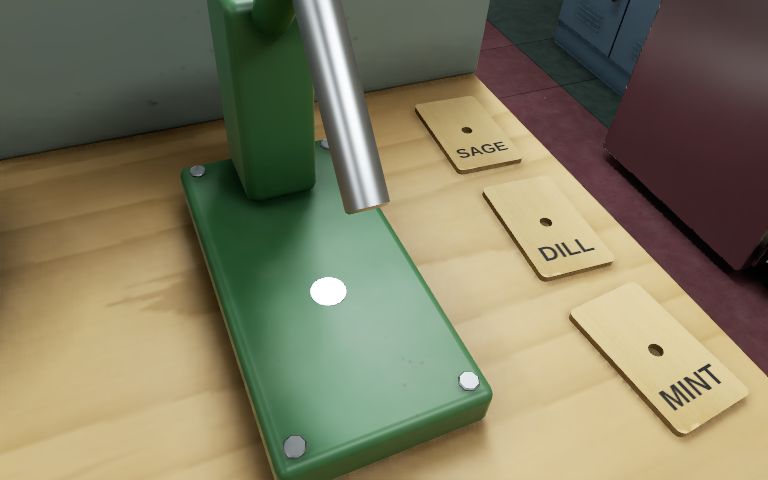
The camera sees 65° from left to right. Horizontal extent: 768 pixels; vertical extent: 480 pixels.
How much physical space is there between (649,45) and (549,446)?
158.2cm

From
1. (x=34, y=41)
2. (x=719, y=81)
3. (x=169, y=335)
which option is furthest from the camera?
(x=719, y=81)

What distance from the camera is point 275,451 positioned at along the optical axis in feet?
0.790

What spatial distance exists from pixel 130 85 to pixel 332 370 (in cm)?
23.8

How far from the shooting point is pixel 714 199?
1.531m

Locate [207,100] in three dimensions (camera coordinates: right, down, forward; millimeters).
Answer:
(-120, -95, 413)

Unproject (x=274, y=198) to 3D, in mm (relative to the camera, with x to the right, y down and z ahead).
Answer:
(-61, -23, 338)

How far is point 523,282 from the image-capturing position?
0.344m

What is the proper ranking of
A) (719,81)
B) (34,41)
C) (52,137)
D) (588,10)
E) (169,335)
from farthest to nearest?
(588,10), (719,81), (52,137), (34,41), (169,335)

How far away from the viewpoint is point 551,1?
2.654 meters

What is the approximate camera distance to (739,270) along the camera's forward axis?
1.592 meters

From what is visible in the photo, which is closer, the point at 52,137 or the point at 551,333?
the point at 551,333

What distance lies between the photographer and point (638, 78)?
1.659 m

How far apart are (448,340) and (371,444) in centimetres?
6.2

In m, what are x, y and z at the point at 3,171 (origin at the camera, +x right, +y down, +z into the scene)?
(-0.238, -0.043, 0.378)

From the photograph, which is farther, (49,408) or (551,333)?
(551,333)

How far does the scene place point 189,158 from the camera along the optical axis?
1.309ft

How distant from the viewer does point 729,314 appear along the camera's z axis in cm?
148.5

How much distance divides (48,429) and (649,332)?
0.967ft

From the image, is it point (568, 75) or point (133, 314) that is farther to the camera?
point (568, 75)

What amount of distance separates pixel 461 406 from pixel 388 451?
3.7 cm

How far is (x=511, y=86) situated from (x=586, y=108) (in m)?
0.269

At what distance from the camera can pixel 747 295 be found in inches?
60.33
